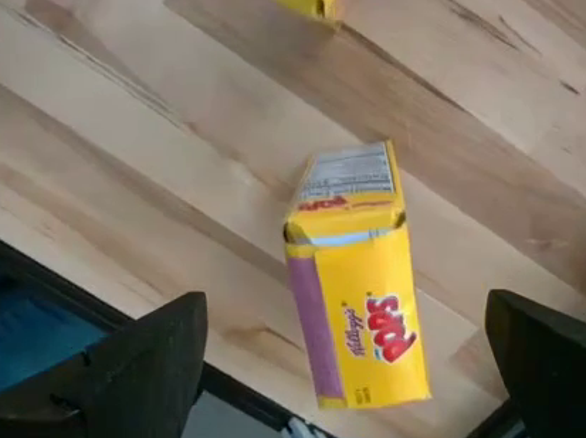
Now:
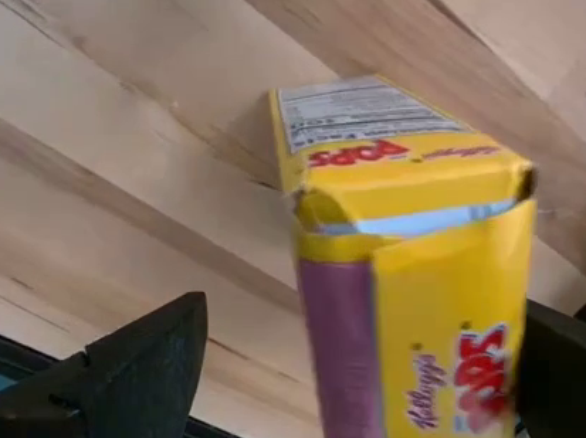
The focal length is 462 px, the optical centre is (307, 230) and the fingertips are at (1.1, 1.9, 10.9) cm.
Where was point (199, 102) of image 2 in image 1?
[268, 163]
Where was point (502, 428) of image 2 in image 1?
[414, 362]
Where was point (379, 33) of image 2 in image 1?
[391, 112]
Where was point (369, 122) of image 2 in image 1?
[345, 184]
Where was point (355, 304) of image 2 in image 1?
[312, 282]
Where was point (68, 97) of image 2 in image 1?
[184, 160]
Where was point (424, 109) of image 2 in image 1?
[386, 174]
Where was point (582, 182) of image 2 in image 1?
[570, 218]
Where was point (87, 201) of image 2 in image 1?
[192, 228]
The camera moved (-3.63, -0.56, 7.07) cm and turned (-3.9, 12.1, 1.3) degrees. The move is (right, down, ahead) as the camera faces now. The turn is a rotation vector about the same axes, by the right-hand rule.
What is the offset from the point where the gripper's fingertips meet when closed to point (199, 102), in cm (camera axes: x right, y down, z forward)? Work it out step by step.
Match in image 1: (268, 163)
Lens distortion: small
With the camera's turn undone = (268, 163) rotated by (3.9, -12.1, -1.3) degrees = (163, 129)
Parallax in x = 163 - 199 = -36 px
Pixels from centre = 163 - 307 = -144 px
Depth = (focal length × move right - pixels from centre × move ahead) / parallax = (462 × (-3.63) - (-144) × 7.07) / (-36) = (-1677.06 - (-1018.08)) / (-36) = -658.98 / (-36) = 18.3 cm
Right of the camera = (x - centre x) × depth / focal length = (199 - 307) × 18.3 / 462 = -4.3 cm
Down from the camera = (y - centre y) × depth / focal length = (102 - 230) × 18.3 / 462 = -5.1 cm
Offset = (right, down, depth) - fingertips = (-4.3, -5.1, 18.3) - (1.1, 1.9, 10.9) = (-5.4, -7.0, 7.4) cm
Would the fingertips close on that exact spot? no
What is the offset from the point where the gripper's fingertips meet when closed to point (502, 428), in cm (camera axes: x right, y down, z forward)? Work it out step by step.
Match in image 1: (414, 362)
Lens distortion: small
With the camera's turn undone = (414, 362) rotated by (3.9, -12.1, -1.3) degrees = (316, 324)
Parallax in x = 316 - 502 = -186 px
Pixels from centre = 316 - 307 = 9 px
Depth = (focal length × move right - pixels from centre × move ahead) / parallax = (462 × (-3.63) - 9 × 7.07) / (-186) = (-1677.06 - 63.63) / (-186) = -1740.69 / (-186) = 9.4 cm
Right of the camera = (x - centre x) × depth / focal length = (502 - 307) × 9.4 / 462 = 4.0 cm
Down from the camera = (y - centre y) × depth / focal length = (428 - 230) × 9.4 / 462 = 4.0 cm
Offset = (right, down, depth) - fingertips = (4.0, 4.0, 9.4) - (1.1, 1.9, 10.9) = (2.9, 2.1, -1.5) cm
Would the fingertips close on that exact spot? maybe
